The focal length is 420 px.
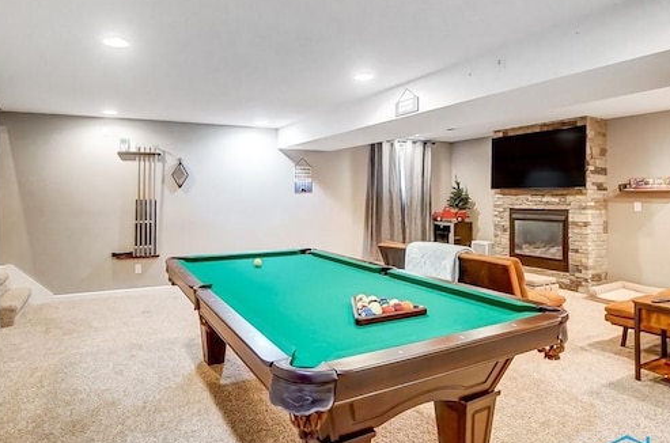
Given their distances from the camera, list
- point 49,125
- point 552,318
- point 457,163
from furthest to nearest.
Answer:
point 457,163 → point 49,125 → point 552,318

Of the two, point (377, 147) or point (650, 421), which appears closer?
point (650, 421)

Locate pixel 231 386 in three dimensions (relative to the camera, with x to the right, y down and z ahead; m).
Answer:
(-0.70, 1.11, 2.82)

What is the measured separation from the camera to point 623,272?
5837 millimetres

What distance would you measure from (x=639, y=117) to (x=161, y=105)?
5913 mm

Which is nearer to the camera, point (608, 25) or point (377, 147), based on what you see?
point (608, 25)

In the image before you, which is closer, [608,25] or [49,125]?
[608,25]

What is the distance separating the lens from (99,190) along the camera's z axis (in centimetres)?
516

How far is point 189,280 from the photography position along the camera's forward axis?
2.55 metres

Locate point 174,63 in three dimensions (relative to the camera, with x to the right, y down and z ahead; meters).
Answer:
(-1.23, -1.21, 3.11)

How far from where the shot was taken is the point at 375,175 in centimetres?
704

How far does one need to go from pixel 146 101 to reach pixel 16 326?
2601mm

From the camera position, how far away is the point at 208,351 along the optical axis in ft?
10.3

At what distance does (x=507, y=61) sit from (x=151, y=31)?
2.30 metres

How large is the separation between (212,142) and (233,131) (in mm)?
342

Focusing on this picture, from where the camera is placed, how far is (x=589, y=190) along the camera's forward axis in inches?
226

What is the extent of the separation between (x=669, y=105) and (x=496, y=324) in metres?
4.88

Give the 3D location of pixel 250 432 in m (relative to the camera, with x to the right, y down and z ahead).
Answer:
(-0.46, 1.15, 2.29)

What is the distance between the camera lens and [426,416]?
2.52 meters

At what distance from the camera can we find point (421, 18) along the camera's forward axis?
2.40m

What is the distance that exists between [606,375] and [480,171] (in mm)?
4913

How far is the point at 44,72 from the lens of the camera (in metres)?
3.26

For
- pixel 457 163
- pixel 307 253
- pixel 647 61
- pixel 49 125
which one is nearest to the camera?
pixel 647 61
